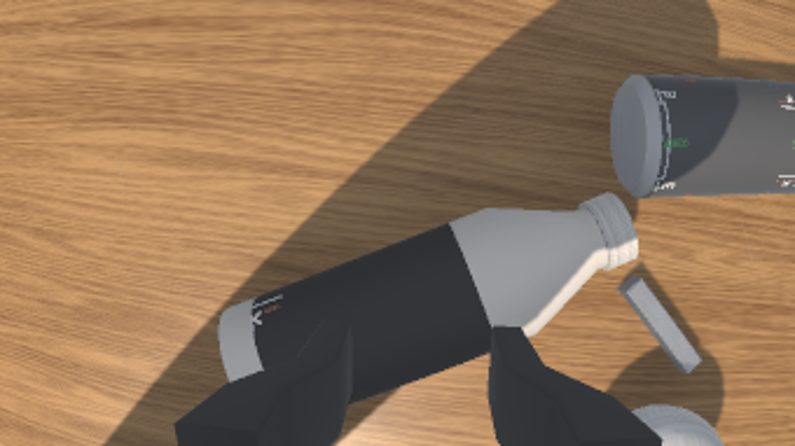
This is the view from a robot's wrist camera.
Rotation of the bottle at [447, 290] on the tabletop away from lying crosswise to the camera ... 21°
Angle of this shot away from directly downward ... 4°
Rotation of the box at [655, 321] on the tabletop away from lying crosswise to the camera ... 50°
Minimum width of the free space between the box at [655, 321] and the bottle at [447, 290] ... 0.017 m
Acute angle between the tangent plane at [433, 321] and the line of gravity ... 83°
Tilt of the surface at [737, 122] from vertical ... 87°
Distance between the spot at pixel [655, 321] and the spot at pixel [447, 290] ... 0.106 m
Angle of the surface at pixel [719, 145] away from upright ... 72°
